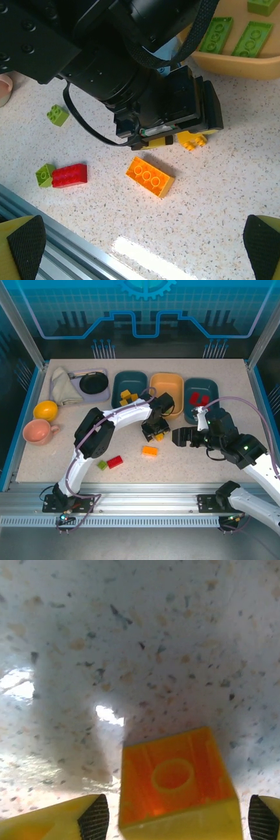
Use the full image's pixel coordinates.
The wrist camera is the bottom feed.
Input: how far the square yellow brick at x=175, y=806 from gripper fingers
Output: 2.5 cm away.
